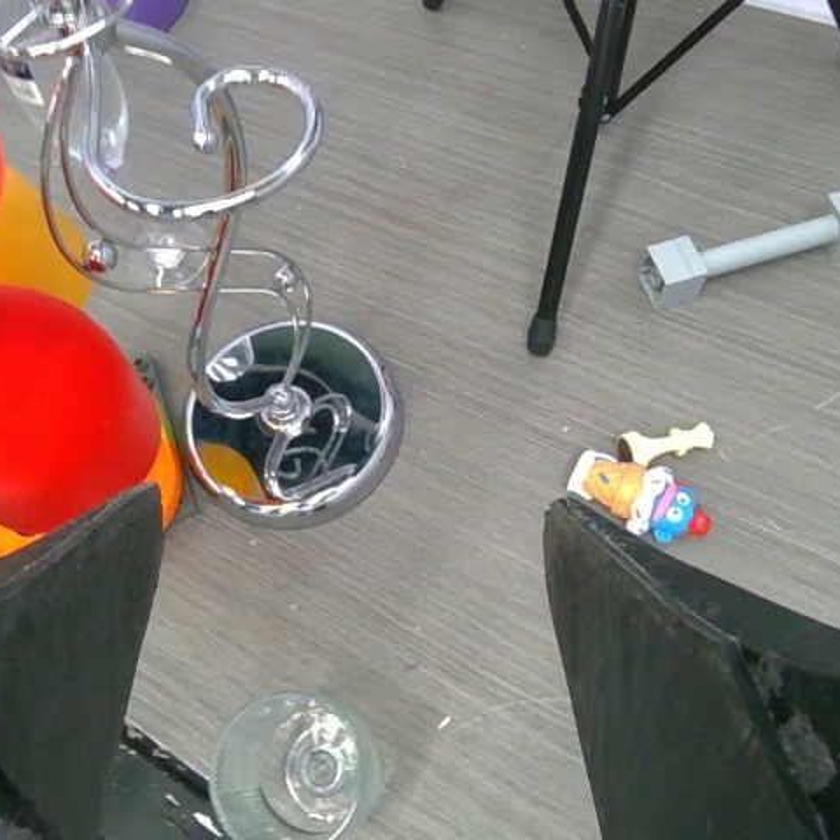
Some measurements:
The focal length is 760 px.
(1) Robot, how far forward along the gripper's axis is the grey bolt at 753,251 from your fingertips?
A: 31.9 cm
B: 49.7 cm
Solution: A
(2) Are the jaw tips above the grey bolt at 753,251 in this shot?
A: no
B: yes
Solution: A
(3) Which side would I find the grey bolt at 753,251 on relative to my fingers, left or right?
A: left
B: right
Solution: B
